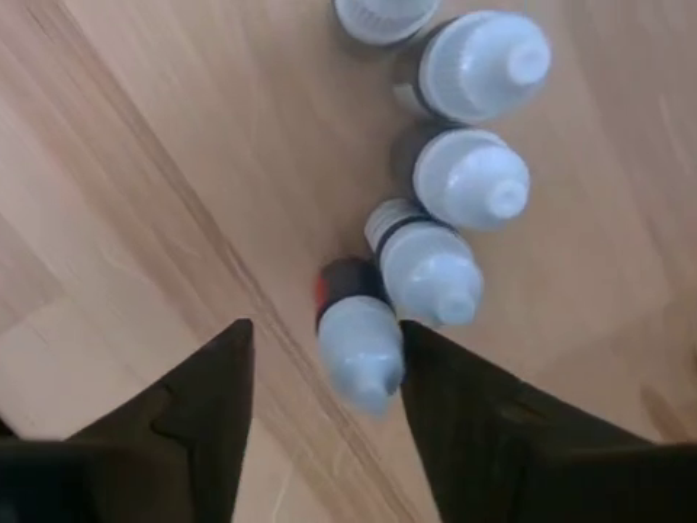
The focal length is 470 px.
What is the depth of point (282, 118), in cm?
11.2
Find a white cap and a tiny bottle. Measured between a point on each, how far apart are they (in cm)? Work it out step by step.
White cap: pixel (381, 22), depth ≈ 7.4 cm
Tiny bottle: pixel (431, 276), depth ≈ 8.2 cm
Difference across the image ≈ 4.2 cm
Depth difference = 8.2 - 7.4 = 0.8 cm
Distance = √(difference across the image² + depth difference²) = √(4.2² + 0.8²) = 4.3 cm
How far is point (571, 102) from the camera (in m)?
0.11
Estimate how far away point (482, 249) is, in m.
0.12
